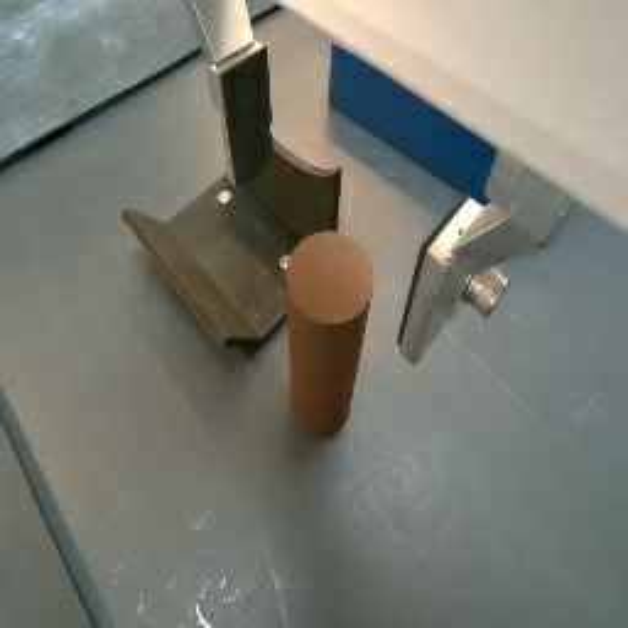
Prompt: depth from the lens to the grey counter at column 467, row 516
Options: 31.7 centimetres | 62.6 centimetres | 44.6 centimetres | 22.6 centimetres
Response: 22.6 centimetres

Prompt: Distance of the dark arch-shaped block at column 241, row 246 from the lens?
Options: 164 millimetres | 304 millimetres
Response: 304 millimetres

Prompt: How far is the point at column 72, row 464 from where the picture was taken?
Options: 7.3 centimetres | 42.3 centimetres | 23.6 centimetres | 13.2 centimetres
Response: 23.6 centimetres

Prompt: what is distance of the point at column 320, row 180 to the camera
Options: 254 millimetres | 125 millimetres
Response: 254 millimetres

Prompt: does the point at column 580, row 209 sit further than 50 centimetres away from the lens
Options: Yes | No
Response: No

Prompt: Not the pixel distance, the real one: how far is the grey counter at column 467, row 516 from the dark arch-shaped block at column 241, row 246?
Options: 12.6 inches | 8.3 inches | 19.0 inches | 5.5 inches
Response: 8.3 inches

